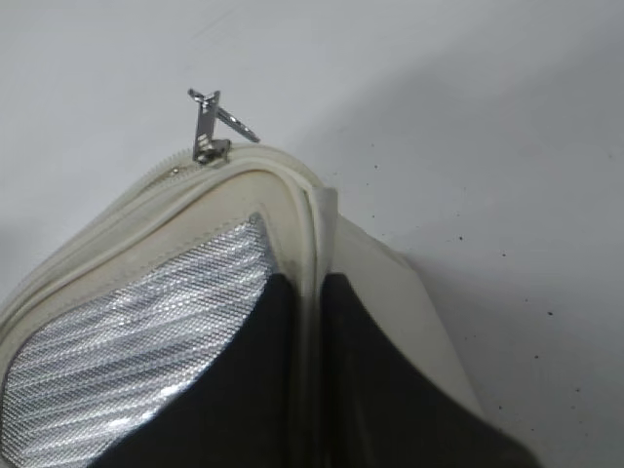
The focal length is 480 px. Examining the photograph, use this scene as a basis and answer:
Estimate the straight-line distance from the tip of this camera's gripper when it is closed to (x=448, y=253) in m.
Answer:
0.13

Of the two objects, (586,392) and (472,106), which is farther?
(472,106)

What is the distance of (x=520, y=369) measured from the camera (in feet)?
0.68

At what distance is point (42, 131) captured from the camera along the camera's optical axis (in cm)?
41.1

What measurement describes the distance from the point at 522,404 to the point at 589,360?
33 mm

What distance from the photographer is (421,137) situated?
0.26 metres

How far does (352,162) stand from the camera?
27.3cm

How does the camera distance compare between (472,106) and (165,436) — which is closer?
(165,436)

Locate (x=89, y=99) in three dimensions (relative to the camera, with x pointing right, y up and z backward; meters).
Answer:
(-0.184, 0.095, -0.394)

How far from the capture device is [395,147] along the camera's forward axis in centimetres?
26.3

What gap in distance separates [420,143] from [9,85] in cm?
40.7

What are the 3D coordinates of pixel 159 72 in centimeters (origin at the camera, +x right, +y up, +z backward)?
(-11.8, 10.9, -36.6)

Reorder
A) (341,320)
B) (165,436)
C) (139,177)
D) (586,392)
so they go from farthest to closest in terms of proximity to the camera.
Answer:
(139,177) → (586,392) → (341,320) → (165,436)

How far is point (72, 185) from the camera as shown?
37.3cm

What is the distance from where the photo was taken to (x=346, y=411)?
0.07 metres

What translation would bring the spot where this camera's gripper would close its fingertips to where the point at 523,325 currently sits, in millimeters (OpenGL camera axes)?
(93, -22, -91)

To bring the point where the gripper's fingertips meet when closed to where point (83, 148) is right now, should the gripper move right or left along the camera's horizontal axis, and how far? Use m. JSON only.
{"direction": "left", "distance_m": 0.181}

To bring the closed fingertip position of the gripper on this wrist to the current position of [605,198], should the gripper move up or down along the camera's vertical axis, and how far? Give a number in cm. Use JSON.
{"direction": "up", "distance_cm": 3.3}

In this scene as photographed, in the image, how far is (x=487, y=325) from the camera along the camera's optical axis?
0.716 feet

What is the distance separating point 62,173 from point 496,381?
0.34 m

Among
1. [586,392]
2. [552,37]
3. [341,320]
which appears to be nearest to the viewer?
[341,320]

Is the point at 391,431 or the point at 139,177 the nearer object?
the point at 391,431

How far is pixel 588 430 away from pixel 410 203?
12.4 centimetres

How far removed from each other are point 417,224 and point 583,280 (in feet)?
0.25

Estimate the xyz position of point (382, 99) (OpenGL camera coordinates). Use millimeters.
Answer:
(39, 67, -275)

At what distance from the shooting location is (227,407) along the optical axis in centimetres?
6.8

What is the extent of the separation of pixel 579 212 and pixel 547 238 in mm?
18
